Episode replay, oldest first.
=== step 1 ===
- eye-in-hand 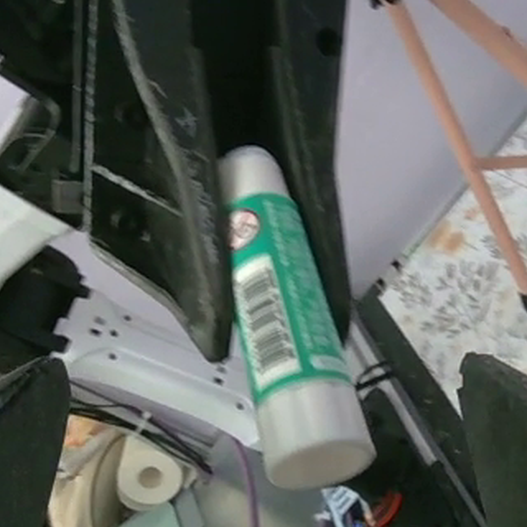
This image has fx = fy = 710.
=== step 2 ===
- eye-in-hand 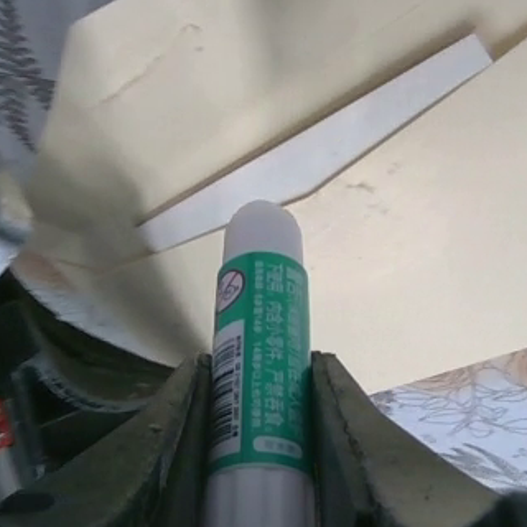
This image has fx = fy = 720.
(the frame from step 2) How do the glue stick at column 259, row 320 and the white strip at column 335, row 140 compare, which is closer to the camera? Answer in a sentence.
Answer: Of the glue stick at column 259, row 320 and the white strip at column 335, row 140, the shallower in depth is the glue stick.
